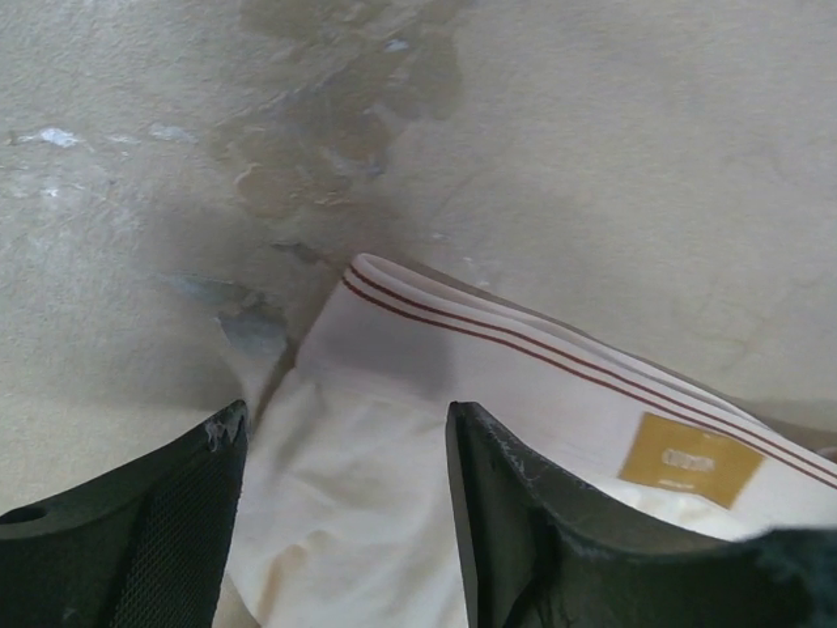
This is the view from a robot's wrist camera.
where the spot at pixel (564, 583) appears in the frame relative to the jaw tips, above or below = Below.
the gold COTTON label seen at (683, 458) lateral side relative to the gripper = Right.
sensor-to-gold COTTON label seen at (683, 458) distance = 19 centimetres.
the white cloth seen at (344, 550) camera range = 18 centimetres.
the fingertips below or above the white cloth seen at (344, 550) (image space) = Above.
